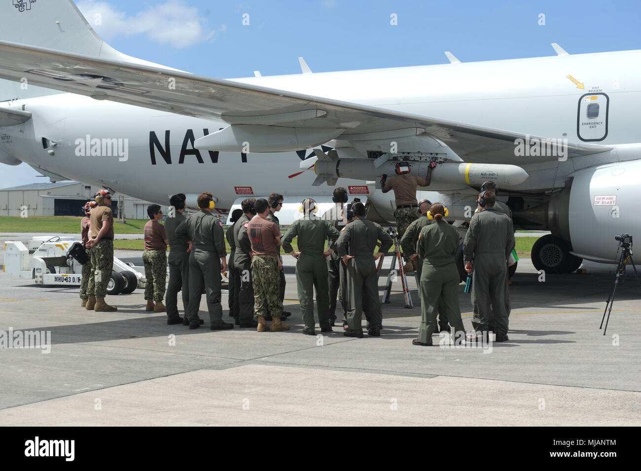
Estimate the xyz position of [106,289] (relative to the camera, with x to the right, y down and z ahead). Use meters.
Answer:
(-3.81, 0.96, 11.79)

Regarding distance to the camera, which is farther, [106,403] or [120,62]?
[120,62]

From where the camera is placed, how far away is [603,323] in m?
9.73

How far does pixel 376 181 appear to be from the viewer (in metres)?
13.6

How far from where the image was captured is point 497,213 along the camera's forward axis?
28.9ft

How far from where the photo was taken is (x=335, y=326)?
33.8ft

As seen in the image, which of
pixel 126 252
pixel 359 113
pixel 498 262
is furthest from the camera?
pixel 126 252

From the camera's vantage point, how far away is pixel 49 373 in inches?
269

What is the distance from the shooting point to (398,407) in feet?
17.8

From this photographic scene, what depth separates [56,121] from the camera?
18.5m

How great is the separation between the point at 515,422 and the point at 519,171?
7.81 meters

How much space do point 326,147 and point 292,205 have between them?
1.94 m

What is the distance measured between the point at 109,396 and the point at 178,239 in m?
4.58

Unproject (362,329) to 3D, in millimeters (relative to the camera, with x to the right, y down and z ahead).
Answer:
(609, 1361, 9594)

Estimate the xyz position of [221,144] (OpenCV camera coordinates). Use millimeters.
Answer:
(-1878, -1733, 12609)

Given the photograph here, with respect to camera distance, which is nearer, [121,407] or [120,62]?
[121,407]

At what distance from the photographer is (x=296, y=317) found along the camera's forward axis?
443 inches

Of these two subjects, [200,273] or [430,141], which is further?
[430,141]

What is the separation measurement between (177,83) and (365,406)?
677 cm

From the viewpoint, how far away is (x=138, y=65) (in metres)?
9.76

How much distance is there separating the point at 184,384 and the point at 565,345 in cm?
476

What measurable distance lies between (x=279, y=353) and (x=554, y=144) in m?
7.69
